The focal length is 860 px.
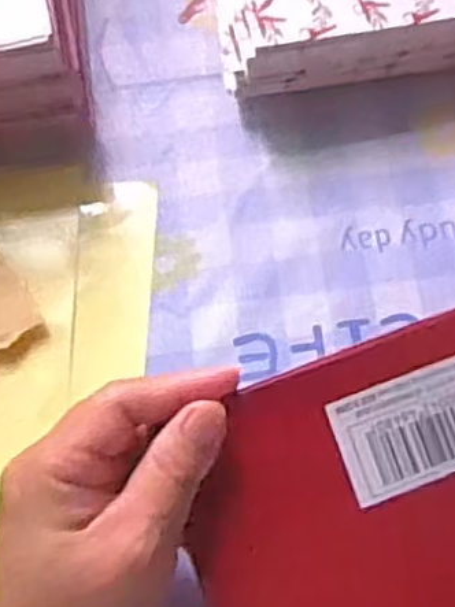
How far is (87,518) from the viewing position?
0.300 m

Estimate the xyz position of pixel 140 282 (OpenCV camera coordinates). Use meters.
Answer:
(-0.040, -0.010, 0.417)

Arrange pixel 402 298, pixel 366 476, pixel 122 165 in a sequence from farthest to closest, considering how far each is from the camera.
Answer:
1. pixel 122 165
2. pixel 402 298
3. pixel 366 476

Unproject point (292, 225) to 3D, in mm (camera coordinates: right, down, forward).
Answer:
(33, -39, 424)

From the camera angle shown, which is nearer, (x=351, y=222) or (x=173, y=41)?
(x=351, y=222)

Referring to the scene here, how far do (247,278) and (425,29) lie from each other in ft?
0.502

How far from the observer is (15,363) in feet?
1.333

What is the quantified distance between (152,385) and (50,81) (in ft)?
0.657

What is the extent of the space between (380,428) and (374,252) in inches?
4.64

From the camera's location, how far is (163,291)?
414 mm

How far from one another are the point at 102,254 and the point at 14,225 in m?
0.046

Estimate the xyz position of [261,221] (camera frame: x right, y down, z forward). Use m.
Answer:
(0.017, -0.041, 0.427)

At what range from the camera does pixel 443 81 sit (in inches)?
17.44

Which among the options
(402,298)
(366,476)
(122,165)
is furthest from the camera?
(122,165)

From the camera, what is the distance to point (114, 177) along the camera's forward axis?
444 millimetres

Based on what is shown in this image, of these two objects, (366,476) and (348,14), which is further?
(348,14)

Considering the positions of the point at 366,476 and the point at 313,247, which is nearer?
the point at 366,476

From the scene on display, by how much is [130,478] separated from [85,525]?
2.1 centimetres

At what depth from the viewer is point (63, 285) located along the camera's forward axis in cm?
42.0

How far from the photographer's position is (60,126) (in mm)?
449

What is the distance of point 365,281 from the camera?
1.339ft

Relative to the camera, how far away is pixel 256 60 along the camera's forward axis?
42.0cm

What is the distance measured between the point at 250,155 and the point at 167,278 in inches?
3.16
